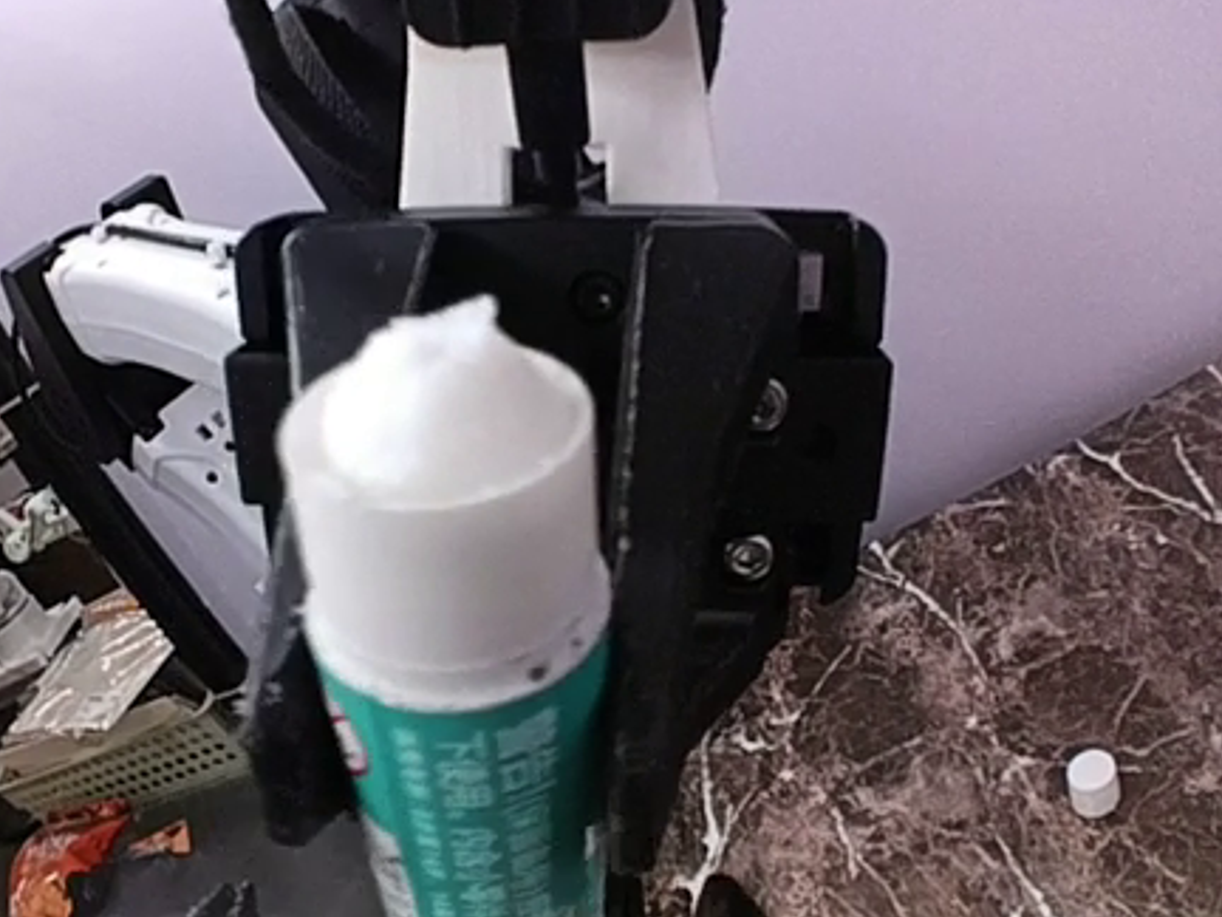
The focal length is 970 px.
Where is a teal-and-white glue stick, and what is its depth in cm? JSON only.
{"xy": [437, 457], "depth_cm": 5.9}
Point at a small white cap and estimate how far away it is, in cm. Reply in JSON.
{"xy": [1093, 776], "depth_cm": 35.1}
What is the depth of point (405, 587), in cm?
6.1
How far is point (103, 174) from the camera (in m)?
0.587
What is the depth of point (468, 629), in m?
0.062
